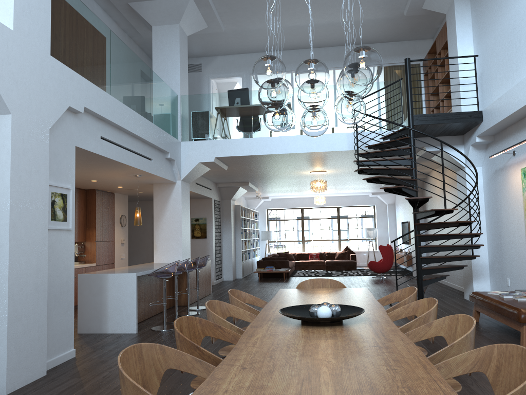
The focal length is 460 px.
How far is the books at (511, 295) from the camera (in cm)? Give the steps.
Edge pixels: (499, 296), (523, 295)
Physical size ~ 31.4 cm
Size in pixels = sqrt((523 - 499)**2 + (296 - 295)**2) = 24 px
Depth = focal length * physical size / size in pixels = 460 * 31.4 / 24 = 601.8 cm
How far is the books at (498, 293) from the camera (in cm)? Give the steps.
Edge pixels: (487, 292), (508, 293)
Physical size ~ 29.6 cm
Size in pixels = sqrt((508 - 487)**2 + (293 - 292)**2) = 21 px
Depth = focal length * physical size / size in pixels = 460 * 29.6 / 21 = 648.4 cm
